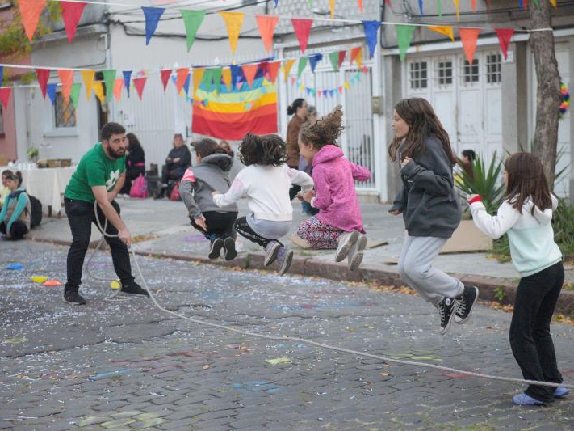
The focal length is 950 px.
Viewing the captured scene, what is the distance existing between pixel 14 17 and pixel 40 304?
50.3 feet

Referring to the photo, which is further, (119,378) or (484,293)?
(484,293)

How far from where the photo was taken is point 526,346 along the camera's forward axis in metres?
5.85

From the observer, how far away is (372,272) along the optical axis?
11.2 meters

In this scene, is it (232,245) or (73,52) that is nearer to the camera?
(232,245)

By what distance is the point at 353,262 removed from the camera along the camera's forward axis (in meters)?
7.76

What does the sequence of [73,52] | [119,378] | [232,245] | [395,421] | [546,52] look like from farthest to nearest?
[73,52], [546,52], [232,245], [119,378], [395,421]

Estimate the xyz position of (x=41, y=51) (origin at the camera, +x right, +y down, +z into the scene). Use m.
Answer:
(-6.72, -4.49, 26.08)

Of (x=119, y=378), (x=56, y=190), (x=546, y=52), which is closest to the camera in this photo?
(x=119, y=378)

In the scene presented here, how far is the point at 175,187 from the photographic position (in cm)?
2126

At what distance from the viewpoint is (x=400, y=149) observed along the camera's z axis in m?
6.75

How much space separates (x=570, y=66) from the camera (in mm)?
15539

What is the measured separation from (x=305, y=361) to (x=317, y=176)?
1530 mm

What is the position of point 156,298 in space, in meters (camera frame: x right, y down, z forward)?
(-1.42, 0.90, 10.31)

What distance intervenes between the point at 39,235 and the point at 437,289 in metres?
11.9

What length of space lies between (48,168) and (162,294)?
9400mm

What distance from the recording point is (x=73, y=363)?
729 cm

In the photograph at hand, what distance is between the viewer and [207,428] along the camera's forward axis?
549 centimetres

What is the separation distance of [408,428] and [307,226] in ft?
9.40

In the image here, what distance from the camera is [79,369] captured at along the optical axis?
706cm

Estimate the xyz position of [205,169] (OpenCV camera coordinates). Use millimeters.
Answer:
(-751, -424, 8754)

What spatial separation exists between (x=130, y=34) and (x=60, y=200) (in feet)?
21.2

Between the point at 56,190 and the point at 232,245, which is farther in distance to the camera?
the point at 56,190
